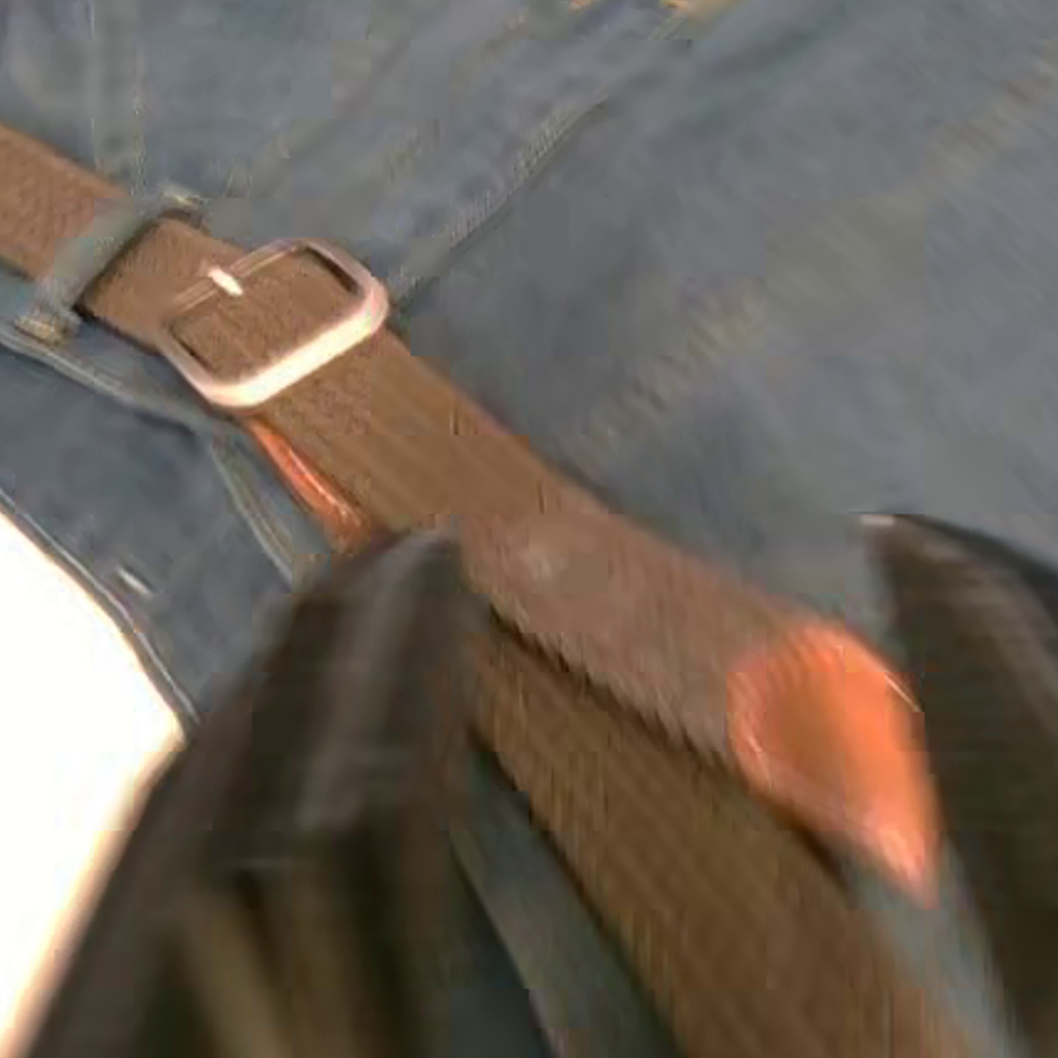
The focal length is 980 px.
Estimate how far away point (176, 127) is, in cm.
23.6
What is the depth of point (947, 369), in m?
0.173
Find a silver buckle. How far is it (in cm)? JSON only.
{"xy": [248, 389], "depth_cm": 15.4}
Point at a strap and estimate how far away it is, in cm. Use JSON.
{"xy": [698, 888], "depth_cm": 10.8}
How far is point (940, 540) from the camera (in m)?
0.091
